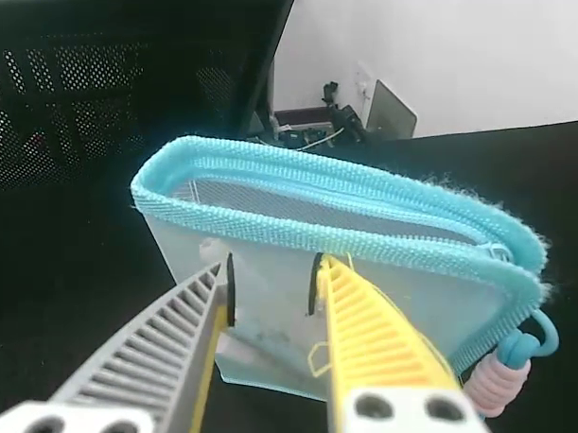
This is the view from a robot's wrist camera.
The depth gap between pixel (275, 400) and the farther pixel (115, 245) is 12.9 centimeters.
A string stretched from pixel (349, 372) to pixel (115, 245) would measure 39.6 centimeters.
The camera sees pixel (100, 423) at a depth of 6.9 centimeters.
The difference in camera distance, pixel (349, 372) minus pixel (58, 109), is -28.6 centimeters.
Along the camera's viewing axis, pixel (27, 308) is 37.4 centimeters out.
